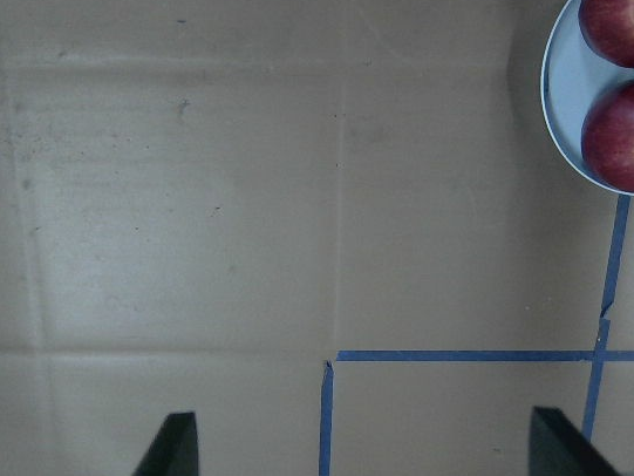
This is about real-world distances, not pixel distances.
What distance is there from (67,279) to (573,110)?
1.391 ft

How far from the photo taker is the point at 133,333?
1.516ft

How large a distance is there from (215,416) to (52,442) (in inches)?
5.83

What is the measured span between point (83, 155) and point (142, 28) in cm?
10.7

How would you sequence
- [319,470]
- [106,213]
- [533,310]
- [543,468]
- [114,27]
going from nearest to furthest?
[543,468], [114,27], [106,213], [533,310], [319,470]

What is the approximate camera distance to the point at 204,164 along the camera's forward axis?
425mm

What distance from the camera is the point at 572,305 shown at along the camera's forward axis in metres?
0.465

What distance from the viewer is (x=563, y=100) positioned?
0.413m

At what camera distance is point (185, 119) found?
1.365 ft

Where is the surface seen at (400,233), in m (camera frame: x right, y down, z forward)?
(0.068, -0.003, 0.444)

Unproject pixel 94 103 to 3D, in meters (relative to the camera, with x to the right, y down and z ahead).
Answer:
(-0.169, -0.102, 0.411)

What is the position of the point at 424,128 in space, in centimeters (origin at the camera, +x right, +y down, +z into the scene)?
(8.4, -8.5, 42.2)

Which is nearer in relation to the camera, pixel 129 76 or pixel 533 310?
pixel 129 76

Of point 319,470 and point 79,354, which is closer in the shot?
point 79,354

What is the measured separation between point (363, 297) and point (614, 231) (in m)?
0.214

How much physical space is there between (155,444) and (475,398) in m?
0.411

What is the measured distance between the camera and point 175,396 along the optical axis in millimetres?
480

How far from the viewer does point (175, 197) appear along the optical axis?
1.417 ft

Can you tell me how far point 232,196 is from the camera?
1.420 feet

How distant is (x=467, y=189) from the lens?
1.429ft

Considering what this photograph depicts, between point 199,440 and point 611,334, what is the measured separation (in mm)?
375

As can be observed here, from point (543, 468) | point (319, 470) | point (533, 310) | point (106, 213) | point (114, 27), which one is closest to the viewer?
point (543, 468)

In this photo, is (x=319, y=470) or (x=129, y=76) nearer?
(x=129, y=76)
